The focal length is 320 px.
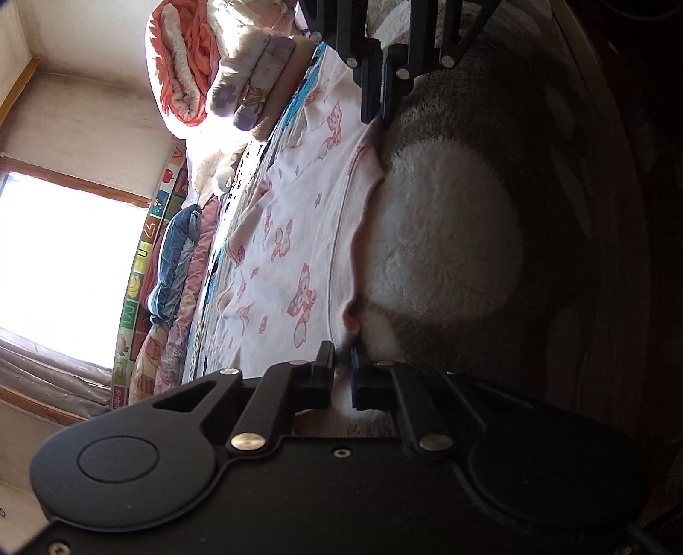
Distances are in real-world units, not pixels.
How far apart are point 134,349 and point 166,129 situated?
1.37m

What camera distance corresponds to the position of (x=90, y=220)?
1443 mm

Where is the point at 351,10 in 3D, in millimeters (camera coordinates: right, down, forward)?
(4, -133, 119)

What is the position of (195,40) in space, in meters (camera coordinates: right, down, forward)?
(-0.496, -0.784, 0.759)

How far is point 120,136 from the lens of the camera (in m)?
1.51

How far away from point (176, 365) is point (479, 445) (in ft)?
4.66

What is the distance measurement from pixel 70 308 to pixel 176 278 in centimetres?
89.0

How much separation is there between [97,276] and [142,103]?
1.16 metres

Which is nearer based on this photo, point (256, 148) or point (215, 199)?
point (256, 148)

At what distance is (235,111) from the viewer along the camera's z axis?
54.5cm

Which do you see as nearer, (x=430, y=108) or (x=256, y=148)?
(x=430, y=108)

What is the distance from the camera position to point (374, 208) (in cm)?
16.4

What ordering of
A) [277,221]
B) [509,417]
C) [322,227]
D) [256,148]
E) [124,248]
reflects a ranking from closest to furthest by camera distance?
1. [509,417]
2. [322,227]
3. [277,221]
4. [256,148]
5. [124,248]

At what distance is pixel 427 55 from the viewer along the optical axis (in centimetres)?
12.6

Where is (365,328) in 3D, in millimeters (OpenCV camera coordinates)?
(10, 24, 143)

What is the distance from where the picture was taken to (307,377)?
0.337 feet

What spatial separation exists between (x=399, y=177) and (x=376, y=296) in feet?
0.20

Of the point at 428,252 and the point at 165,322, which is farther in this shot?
the point at 165,322

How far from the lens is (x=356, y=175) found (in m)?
0.18

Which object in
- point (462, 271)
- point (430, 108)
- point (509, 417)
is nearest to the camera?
point (509, 417)

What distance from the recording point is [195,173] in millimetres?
1323

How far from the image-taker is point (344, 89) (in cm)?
24.4

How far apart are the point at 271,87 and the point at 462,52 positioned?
51.6 cm
